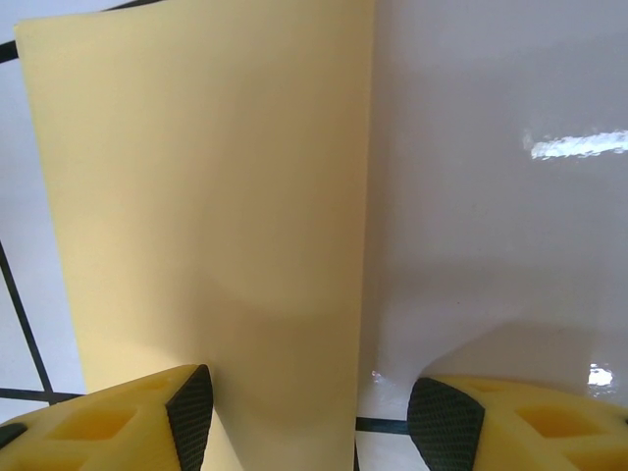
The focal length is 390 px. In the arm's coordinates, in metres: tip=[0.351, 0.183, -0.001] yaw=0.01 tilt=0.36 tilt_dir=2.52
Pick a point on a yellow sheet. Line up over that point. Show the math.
Yellow sheet: at (201, 123)
Where the gripper would land: (322, 382)
Error right in the picture ≈ -0.021 m
Error up in the picture ≈ 0.060 m
Picture right, in the arm's axes = (cos(yaw), sin(yaw)) = (cos(0.01), sin(0.01)) = (1.000, 0.010)
Picture up, in the arm's axes = (-sin(yaw), cos(yaw)) = (-0.010, 1.000)
Move = error right × picture right + error up × picture up = -0.021 × (1.000, 0.010) + 0.060 × (-0.010, 1.000) = (-0.022, 0.060) m
Target = tip + move = (0.351, 0.183) + (-0.022, 0.060) = (0.329, 0.243) m
Distance to move = √((-0.022)² + 0.060²) = 0.064 m
Lined up already (within 0.02 m)? 0.064 ≥ 0.02, so no
